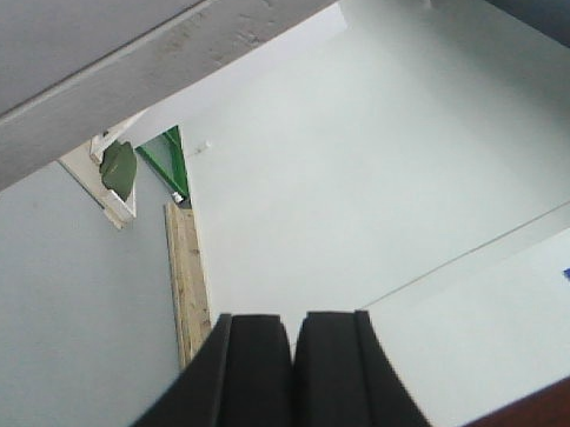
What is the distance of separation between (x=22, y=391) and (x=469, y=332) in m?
1.460

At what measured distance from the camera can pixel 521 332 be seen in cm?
183.6

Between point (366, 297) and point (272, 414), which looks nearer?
point (272, 414)

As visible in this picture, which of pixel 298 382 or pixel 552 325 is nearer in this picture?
pixel 298 382

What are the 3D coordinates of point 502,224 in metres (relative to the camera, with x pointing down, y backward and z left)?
(0.054, -2.936, -1.096)

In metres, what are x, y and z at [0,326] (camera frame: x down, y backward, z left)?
(0.375, -1.969, 0.942)

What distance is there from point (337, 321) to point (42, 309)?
231.2 cm

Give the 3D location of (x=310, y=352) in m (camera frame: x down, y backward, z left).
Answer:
(0.024, -0.102, -0.004)

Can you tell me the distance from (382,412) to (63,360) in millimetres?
2296

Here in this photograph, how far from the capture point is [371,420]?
0.088m

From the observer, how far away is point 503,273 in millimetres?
1998

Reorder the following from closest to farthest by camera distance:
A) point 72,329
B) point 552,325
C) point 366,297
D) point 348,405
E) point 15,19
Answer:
point 348,405 → point 15,19 → point 552,325 → point 72,329 → point 366,297

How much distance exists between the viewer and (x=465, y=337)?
1913 millimetres

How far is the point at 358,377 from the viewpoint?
0.320 ft

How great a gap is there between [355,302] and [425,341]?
950 millimetres

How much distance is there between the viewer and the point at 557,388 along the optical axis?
0.282 metres

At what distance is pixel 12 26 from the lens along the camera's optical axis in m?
0.367

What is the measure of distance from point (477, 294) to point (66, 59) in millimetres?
1845

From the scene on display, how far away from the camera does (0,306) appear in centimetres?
201.7

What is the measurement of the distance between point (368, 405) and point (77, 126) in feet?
1.066

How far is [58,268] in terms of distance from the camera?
2.438 m

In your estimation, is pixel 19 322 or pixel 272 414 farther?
pixel 19 322

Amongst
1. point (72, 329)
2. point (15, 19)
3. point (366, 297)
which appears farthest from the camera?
point (366, 297)
